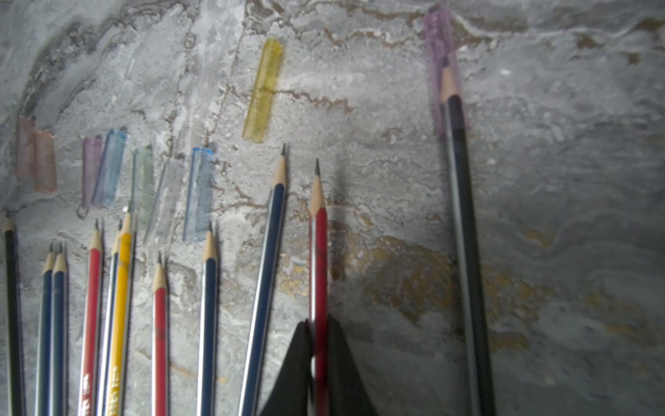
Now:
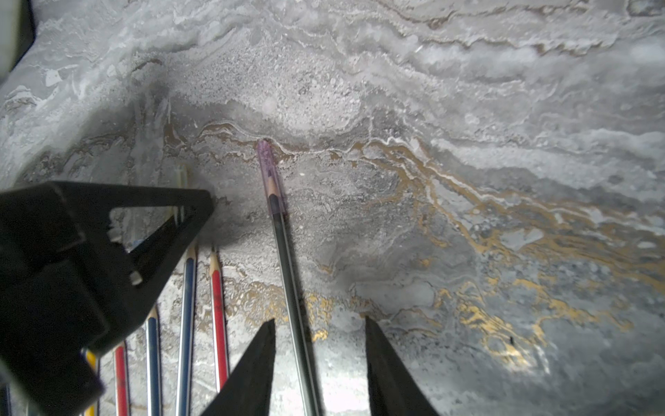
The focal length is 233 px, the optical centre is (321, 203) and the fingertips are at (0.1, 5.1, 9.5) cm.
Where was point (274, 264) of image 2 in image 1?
[428, 215]
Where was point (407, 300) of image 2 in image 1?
out of view
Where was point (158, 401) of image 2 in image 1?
[211, 370]
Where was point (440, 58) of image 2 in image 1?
out of view
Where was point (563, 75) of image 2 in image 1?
out of view
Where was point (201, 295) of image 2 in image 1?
[289, 242]
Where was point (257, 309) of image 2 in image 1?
[386, 278]
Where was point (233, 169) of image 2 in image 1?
[365, 57]
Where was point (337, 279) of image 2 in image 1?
[562, 258]
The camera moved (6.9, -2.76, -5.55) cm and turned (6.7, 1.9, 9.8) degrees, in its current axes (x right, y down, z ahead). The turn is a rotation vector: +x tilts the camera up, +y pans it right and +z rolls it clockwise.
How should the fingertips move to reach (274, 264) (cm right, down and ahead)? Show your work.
Match in image 1: (428, 215)
Lens distortion: small
Corrected for the turn = (428, 215) rotated by (-6.7, -1.9, -9.8) degrees = (422, 224)
Disparity in x = 422 - 274 = 148 px
Pixels from centre = 422 - 321 = 101 px
Depth = (focal length * move right - pixels from centre * move ahead) / disparity = (233 * 6.9 - 101 * (-5.55)) / 148 = (1607.7 - (-560.55)) / 148 = 2168.25 / 148 = 14.7 cm
Right of the camera ~ -3.0 cm
Down from the camera ~ 3.6 cm
Offset = (right, down, depth) - fingertips = (-3.0, 3.6, 14.7) - (0.1, 5.1, 9.5) = (-3.1, -1.5, 5.2) cm
Between the fingers? no
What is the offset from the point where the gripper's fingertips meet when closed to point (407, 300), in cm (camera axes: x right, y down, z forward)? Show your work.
Match in image 1: out of view, so can't triangulate
Estimated depth ~ 11.8 cm
Right of the camera ~ 4.4 cm
Down from the camera ~ 4.6 cm
Offset = (right, down, depth) - fingertips = (4.4, 4.6, 11.8) - (0.1, 5.1, 9.5) = (4.3, -0.5, 2.3) cm
Between the fingers? no
